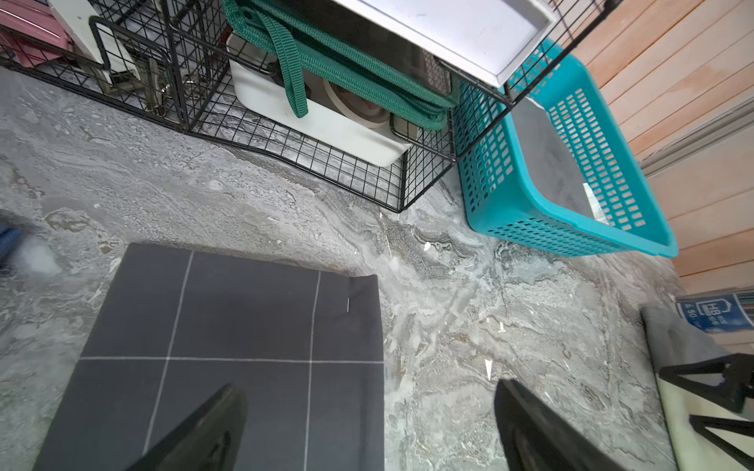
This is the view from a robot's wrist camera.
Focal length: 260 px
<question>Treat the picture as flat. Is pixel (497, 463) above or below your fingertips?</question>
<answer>below</answer>
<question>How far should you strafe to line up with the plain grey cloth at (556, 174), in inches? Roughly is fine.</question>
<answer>11 inches right</answer>
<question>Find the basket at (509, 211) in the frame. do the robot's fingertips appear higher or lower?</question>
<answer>lower</answer>
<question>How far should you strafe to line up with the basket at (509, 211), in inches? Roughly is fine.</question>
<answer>5 inches right</answer>
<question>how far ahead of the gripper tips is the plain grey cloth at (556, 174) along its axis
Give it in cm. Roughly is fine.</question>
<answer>32 centimetres</answer>
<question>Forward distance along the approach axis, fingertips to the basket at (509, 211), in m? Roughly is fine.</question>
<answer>0.19 metres</answer>
